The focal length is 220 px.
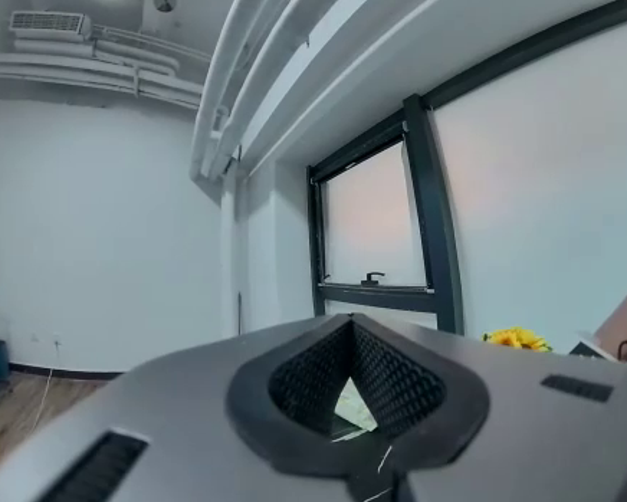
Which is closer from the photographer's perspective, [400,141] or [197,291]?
[400,141]

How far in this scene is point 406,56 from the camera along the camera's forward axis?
0.563 meters

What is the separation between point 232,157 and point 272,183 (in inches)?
28.16

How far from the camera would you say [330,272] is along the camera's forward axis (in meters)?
1.476

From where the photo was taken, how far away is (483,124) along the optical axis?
1.979 feet

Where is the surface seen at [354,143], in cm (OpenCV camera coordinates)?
(23.2, -63.8, 116.1)

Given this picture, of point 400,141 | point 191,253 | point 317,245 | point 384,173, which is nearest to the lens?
point 400,141

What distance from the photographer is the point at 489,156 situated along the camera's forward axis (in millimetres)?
612

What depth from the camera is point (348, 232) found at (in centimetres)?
129.4

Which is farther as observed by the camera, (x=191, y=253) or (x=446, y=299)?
(x=191, y=253)

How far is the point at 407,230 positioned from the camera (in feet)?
3.070

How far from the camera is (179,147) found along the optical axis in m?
2.032

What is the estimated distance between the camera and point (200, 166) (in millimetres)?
1877

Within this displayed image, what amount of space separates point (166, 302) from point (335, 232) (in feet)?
5.876

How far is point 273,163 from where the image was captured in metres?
1.457

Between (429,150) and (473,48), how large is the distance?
463 mm

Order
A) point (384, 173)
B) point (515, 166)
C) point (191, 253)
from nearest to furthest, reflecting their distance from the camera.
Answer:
point (515, 166)
point (384, 173)
point (191, 253)

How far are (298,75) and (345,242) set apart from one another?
996 millimetres

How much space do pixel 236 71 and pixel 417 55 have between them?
82.61 inches

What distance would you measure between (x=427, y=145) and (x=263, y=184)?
124.2 cm

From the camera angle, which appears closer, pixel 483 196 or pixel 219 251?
pixel 483 196

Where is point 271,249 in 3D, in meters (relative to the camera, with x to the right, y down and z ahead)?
(-0.282, -0.007, 1.462)

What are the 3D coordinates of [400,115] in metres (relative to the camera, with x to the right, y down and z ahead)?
(0.409, -0.650, 0.858)
